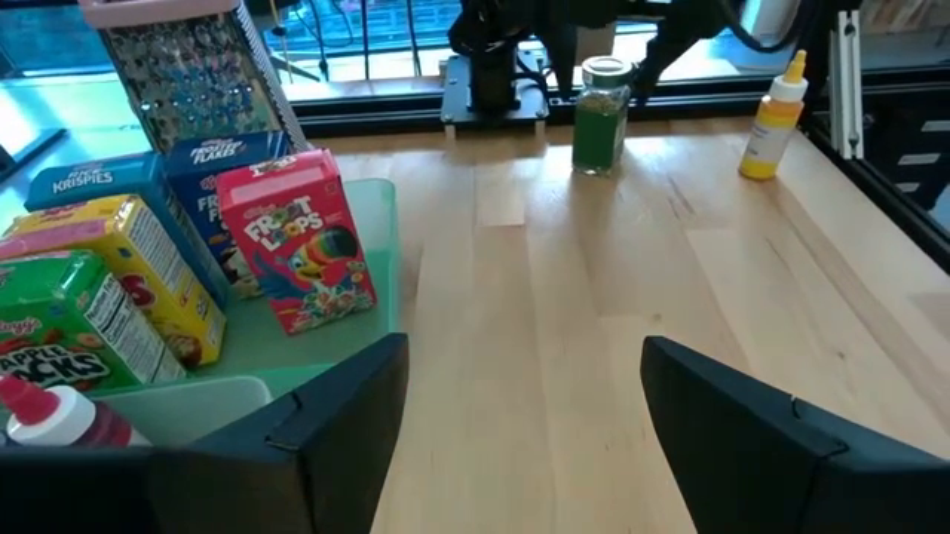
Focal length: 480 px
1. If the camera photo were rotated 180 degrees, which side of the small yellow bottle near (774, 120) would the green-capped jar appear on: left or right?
Right
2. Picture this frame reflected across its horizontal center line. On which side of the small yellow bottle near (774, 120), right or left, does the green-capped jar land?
Left
